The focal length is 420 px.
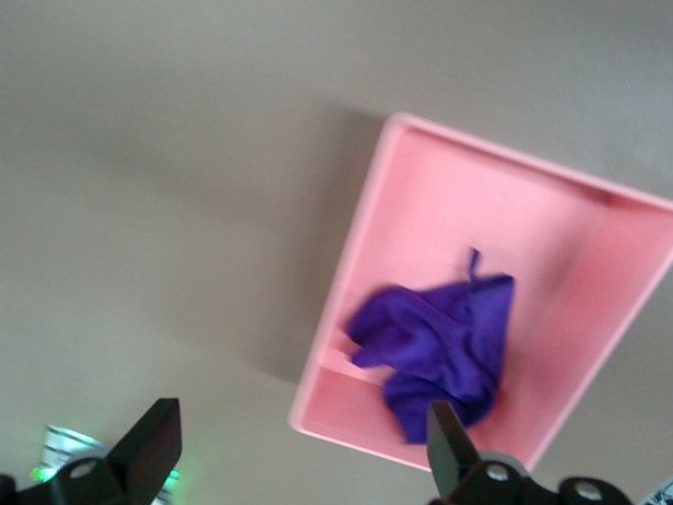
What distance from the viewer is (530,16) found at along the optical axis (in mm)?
363

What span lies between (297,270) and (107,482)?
376 mm

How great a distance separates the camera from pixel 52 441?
0.624 meters

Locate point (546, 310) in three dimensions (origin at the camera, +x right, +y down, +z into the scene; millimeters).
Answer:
(232, 64, 462)

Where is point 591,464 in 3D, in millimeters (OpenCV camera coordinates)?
(326, 270, 532)

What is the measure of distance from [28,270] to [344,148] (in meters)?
0.418

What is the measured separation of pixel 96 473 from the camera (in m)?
0.104

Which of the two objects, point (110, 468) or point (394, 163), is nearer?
point (110, 468)

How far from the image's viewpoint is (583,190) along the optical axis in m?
0.409

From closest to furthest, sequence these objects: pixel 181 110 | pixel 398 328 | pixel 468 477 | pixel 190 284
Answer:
1. pixel 468 477
2. pixel 181 110
3. pixel 398 328
4. pixel 190 284

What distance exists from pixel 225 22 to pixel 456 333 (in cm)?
37.9

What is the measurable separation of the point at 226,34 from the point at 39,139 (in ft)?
0.779

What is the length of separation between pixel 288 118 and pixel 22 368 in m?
0.510

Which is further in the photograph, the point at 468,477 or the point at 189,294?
the point at 189,294

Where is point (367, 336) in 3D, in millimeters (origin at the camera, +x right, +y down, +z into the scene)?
(36, 96, 486)

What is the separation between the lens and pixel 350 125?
41.2cm

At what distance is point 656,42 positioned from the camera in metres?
0.360

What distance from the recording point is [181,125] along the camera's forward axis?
42.9 centimetres

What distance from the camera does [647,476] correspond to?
528 mm

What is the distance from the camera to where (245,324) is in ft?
1.674

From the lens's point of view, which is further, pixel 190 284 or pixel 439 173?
pixel 190 284

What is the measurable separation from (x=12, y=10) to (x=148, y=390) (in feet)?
1.482

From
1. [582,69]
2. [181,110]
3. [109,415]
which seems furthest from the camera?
[109,415]
